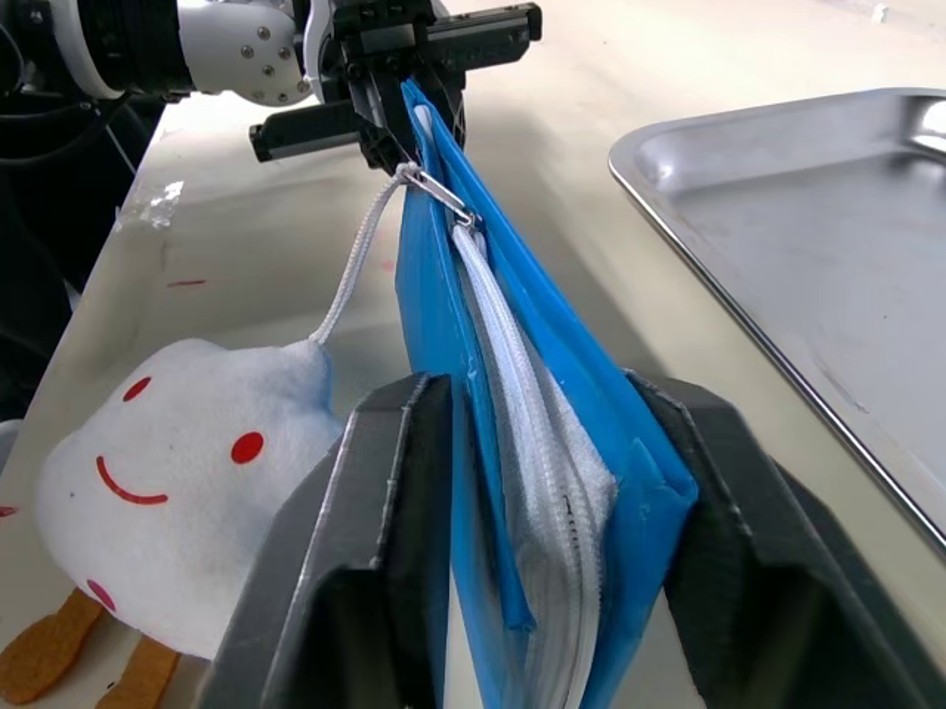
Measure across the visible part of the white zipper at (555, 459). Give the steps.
Physical size ≈ 1.3 cm
Edges: (503, 468), (599, 453)
Size in the image = √((599 - 503)² + (468 - 453)²) = 97 px
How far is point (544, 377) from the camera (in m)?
0.09
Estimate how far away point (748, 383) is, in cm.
18.4
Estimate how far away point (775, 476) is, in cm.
6.4
